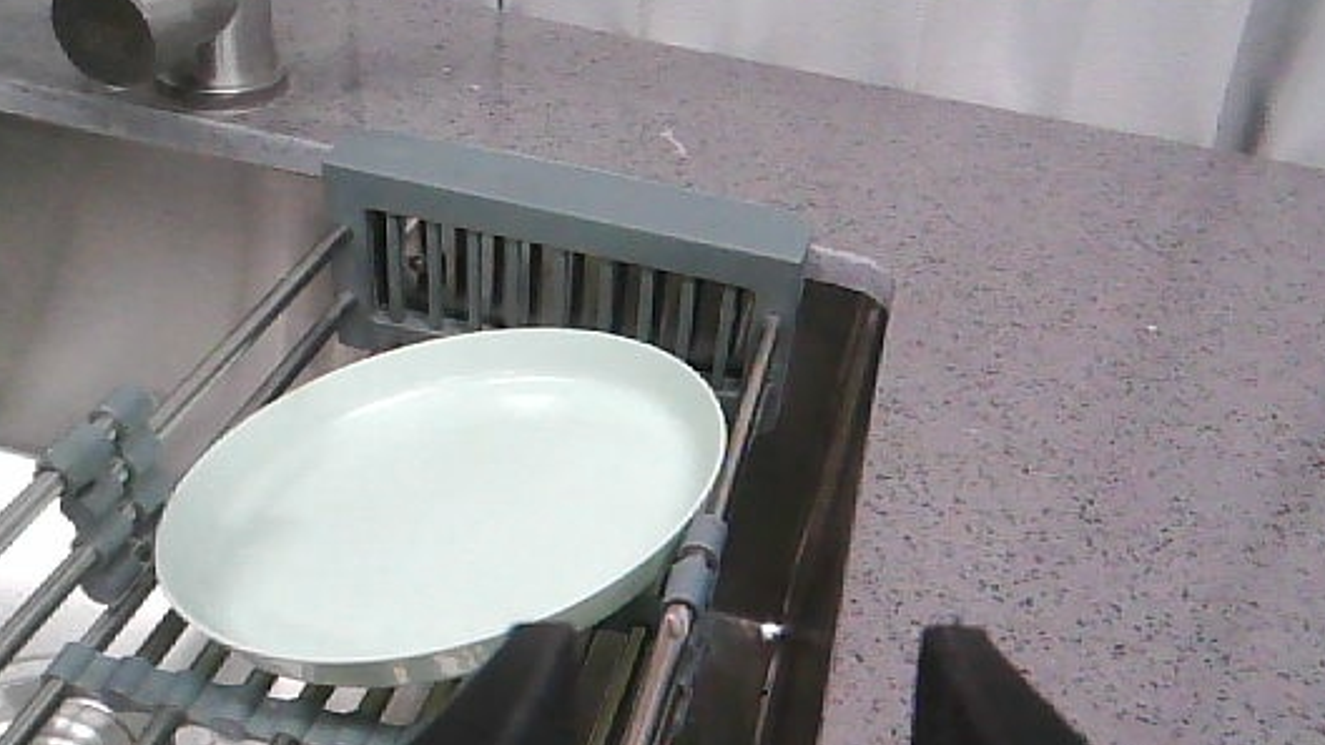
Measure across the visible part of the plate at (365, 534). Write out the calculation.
True size ~ 17.7 cm
Edge pixels: (175, 606), (715, 403)
Size in the image = sqrt((715 - 175)**2 + (606 - 403)**2) = 577 px
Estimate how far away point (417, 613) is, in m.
0.380
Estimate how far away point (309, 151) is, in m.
0.507
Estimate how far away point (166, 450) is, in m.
0.403
